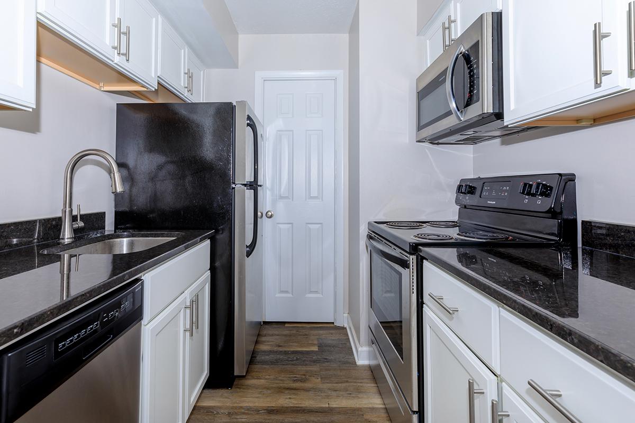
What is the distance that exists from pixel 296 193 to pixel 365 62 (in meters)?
1.21

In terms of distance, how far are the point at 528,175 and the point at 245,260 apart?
154 centimetres

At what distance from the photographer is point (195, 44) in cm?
243

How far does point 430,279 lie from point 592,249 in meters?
0.62

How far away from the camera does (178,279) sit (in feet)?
4.68

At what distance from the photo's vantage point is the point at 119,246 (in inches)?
68.2

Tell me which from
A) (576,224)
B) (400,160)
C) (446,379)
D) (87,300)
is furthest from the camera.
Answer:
(400,160)

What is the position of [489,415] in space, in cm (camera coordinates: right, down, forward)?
(42, 50, 83)

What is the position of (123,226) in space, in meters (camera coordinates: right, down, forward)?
(-1.12, 0.08, 1.95)

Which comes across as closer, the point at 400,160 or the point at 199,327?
the point at 199,327

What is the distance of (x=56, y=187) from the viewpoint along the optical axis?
1598 mm

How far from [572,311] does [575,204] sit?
0.91 meters

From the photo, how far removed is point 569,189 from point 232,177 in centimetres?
159

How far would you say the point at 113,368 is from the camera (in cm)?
95

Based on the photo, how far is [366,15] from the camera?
2299mm

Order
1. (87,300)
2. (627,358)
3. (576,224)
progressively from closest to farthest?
(627,358), (87,300), (576,224)

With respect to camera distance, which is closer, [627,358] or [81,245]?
[627,358]

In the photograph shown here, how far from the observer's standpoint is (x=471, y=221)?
6.47ft

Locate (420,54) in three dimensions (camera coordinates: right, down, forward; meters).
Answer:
(0.70, -1.07, 2.31)

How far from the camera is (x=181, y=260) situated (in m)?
1.45

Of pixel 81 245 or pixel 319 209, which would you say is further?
pixel 319 209

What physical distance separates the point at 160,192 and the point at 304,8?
1739 mm

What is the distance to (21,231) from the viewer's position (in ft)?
4.54
